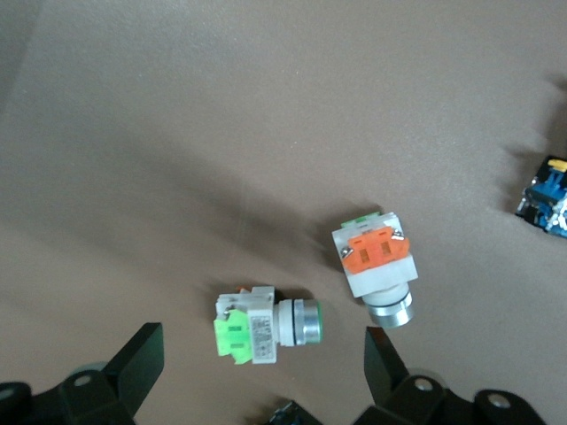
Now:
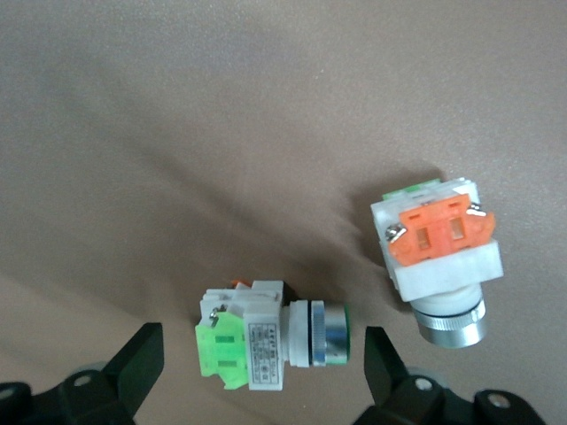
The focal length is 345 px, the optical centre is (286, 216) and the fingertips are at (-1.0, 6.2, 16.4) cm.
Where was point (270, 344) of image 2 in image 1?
[266, 330]
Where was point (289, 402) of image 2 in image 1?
[281, 370]
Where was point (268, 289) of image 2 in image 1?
[264, 293]
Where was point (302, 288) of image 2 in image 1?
[286, 289]
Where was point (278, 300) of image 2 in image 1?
[271, 300]
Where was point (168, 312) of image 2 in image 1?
[192, 311]
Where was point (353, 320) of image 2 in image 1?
[325, 311]
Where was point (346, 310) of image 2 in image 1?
[318, 304]
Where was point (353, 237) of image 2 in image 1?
[321, 253]
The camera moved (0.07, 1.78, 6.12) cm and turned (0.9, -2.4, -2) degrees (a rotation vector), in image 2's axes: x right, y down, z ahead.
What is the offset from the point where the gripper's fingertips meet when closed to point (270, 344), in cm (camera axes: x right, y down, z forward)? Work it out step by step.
Match in image 1: (266, 330)
Lens distortion: small
With the camera's turn undone = (266, 330) rotated by (-0.9, 2.4, 2) degrees = (276, 335)
Disparity in y = 335 - 344 = -9 px, too small to triangulate
Depth by eye ~ 13.6 cm
Right of the camera = (x - centre x) * depth / focal length = (270 - 286) * 13.6 / 345 = -0.6 cm
Down from the camera = (y - centre y) * depth / focal length = (344 - 216) * 13.6 / 345 = 5.0 cm
Offset = (right, down, depth) - fingertips = (-0.6, 5.0, 13.6) - (-1.0, 6.2, 16.4) = (0.4, -1.2, -2.8) cm
Is that point where the fingertips would close? maybe
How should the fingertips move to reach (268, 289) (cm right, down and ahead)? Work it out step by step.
Match in image 1: (264, 293)
Lens distortion: small
With the camera's turn undone = (264, 293) rotated by (-0.9, 2.4, 2) degrees = (276, 298)
Disparity in y = 298 - 289 = 9 px, too small to triangulate
Depth by eye ~ 15.2 cm
Right of the camera = (x - centre x) * depth / focal length = (268 - 286) * 15.2 / 345 = -0.8 cm
Down from the camera = (y - centre y) * depth / focal length = (289 - 216) * 15.2 / 345 = 3.2 cm
Offset = (right, down, depth) - fingertips = (-0.8, 3.2, 15.2) - (-1.0, 6.2, 16.4) = (0.2, -3.0, -1.2) cm
Is that point where the fingertips would close? no
